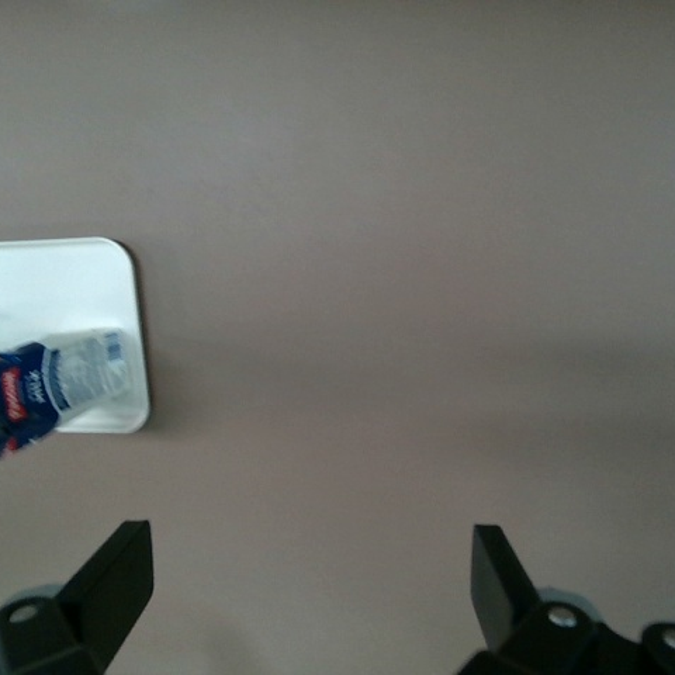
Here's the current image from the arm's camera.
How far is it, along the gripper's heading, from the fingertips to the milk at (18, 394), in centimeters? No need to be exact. Still 31 centimeters.
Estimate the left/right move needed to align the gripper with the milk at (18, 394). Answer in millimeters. 277 millimeters left, roughly.
